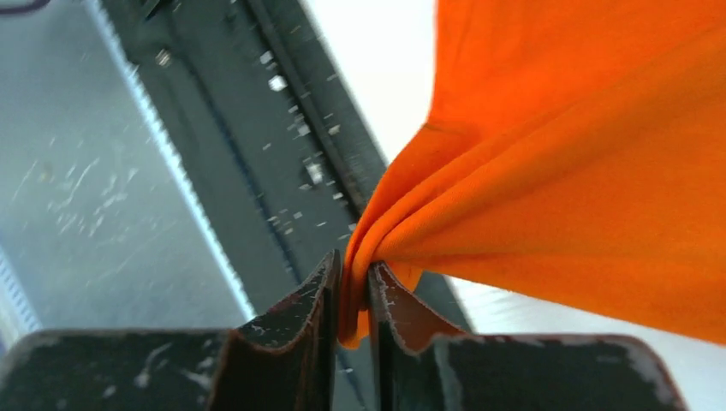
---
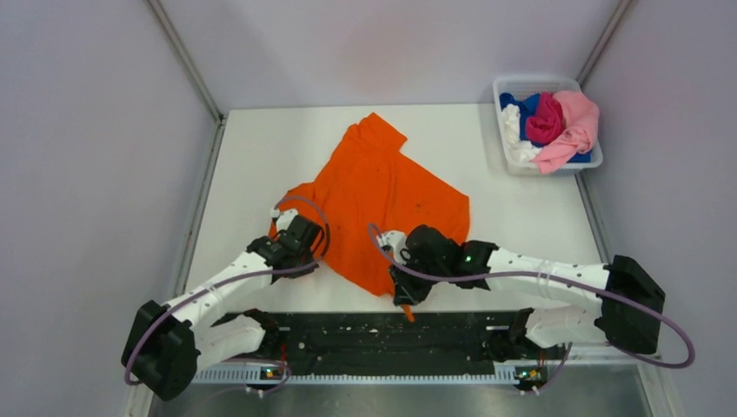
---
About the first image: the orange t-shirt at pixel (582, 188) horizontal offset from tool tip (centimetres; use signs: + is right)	10.8
